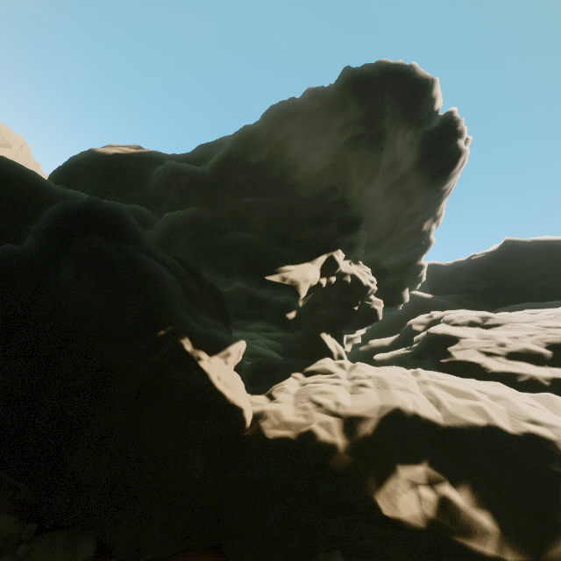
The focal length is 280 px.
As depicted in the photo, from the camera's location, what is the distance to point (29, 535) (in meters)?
7.81

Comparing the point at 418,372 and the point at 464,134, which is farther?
the point at 464,134

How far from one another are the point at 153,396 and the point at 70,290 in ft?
13.6

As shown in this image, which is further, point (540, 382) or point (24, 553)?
point (540, 382)

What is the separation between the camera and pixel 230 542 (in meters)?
8.45

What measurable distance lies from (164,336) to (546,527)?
11.1m

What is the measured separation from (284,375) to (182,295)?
5.99 meters

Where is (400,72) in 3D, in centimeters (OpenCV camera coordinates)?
(952, -1657, 2233)

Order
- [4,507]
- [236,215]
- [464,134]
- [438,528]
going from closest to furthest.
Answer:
[438,528] < [4,507] < [236,215] < [464,134]

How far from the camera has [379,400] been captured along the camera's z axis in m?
9.64

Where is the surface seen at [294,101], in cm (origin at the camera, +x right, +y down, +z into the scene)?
(107, -1412, 2209)

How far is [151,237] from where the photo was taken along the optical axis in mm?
14688

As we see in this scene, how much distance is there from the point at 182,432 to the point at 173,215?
457 inches

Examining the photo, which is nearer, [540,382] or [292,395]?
[292,395]

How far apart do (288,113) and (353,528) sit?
23.3m

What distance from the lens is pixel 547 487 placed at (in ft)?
24.6

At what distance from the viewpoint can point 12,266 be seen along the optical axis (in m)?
7.85

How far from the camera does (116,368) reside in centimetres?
938

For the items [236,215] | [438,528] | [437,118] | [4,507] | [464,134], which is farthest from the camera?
[437,118]

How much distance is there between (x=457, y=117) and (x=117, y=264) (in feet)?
95.3

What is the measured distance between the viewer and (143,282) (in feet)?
27.2

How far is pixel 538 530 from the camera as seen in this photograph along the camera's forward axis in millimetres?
6766

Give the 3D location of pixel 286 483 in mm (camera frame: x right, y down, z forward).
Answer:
(163, 5804, 8023)
